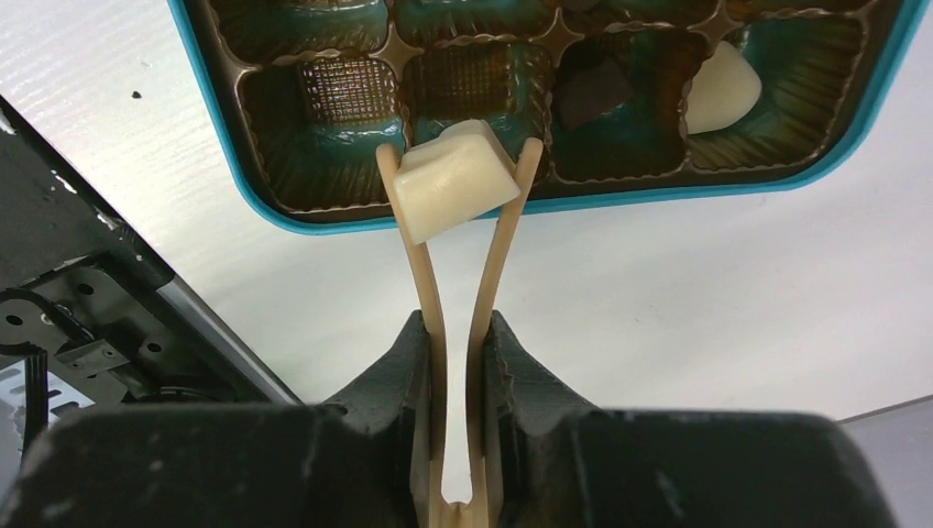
approach-axis distance from the gripper tips to the open teal box @ (220, 121): 0.9 inches
measured fingertip distance to the cream-white chocolate @ (456, 180): 2.3 inches
the open teal box @ (220, 121) lateral displacement relative to the gripper: 2.4 inches to the left
